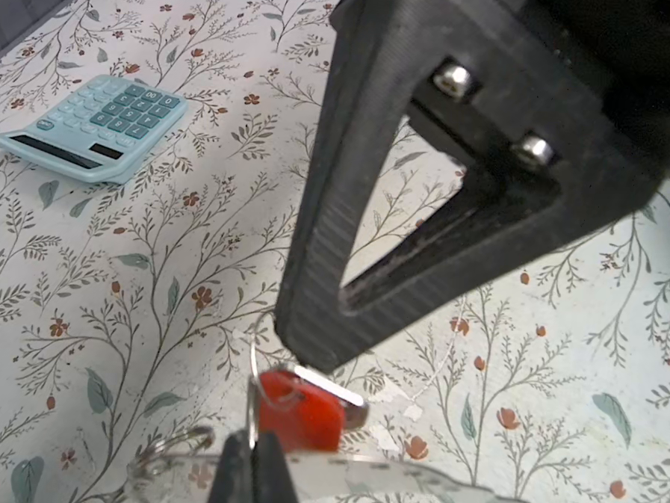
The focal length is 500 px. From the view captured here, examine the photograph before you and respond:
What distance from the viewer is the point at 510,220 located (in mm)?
116

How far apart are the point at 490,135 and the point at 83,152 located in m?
0.389

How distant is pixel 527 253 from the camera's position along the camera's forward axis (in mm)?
116

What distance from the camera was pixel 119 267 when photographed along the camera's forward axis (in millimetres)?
379

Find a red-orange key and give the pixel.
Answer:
(296,415)

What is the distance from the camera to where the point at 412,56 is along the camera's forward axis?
0.312 ft

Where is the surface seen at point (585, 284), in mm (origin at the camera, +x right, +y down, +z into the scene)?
(166, 17, 384)

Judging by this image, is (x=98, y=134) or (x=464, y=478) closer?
(x=464, y=478)

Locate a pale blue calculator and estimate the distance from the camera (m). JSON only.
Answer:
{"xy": [94, 128], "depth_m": 0.428}

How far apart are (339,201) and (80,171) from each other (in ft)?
1.114

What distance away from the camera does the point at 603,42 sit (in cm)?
9.7

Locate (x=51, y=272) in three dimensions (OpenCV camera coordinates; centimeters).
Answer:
(-22.5, 1.6, 37.3)

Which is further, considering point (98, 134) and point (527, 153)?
point (98, 134)

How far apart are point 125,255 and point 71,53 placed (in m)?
0.299

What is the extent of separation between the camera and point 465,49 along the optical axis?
9.5cm

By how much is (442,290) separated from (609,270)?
31.8cm

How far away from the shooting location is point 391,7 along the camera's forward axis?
0.091 m

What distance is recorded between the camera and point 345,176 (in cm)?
10.5

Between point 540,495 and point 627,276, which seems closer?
point 540,495
